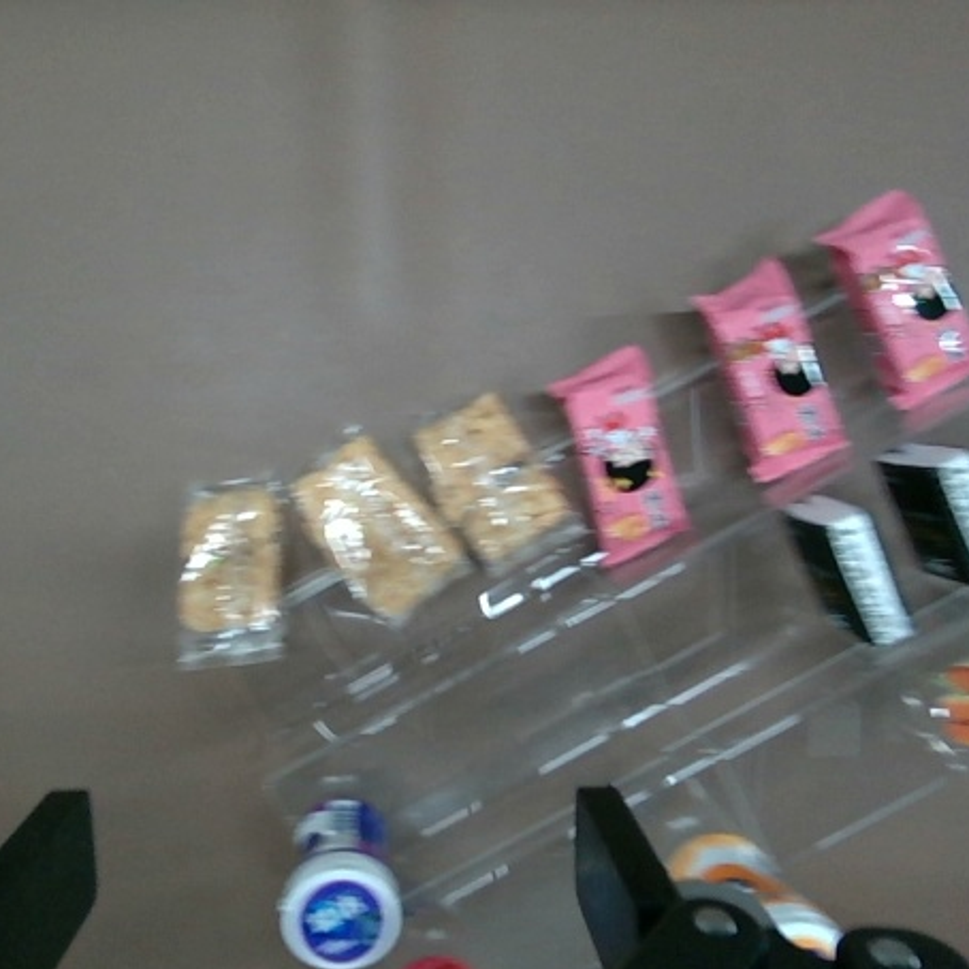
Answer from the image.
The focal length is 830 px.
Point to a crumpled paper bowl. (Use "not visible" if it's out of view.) not visible
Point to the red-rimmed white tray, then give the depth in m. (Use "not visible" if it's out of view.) not visible
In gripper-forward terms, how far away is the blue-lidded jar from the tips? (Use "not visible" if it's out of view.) 0.227 m from the fingertips.
